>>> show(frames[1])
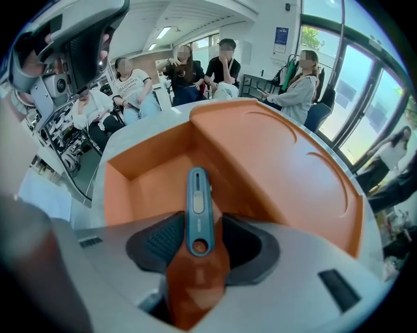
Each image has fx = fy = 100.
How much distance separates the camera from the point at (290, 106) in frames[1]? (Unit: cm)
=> 63
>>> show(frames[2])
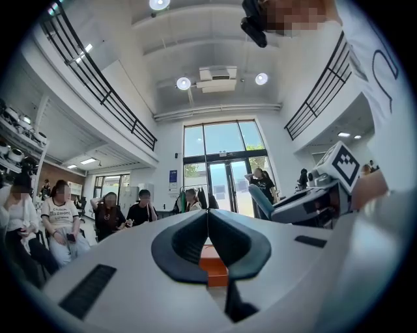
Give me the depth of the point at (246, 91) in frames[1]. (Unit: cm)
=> 186
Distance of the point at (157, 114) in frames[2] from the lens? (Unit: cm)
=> 310
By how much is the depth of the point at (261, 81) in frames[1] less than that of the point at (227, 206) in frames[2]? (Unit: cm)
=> 94
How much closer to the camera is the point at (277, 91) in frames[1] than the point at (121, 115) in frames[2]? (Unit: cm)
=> 38
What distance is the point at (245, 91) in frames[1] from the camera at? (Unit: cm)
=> 188
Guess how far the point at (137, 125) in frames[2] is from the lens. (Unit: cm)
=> 223
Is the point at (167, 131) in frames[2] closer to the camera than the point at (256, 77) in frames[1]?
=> No
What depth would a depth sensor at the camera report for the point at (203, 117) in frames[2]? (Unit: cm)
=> 310
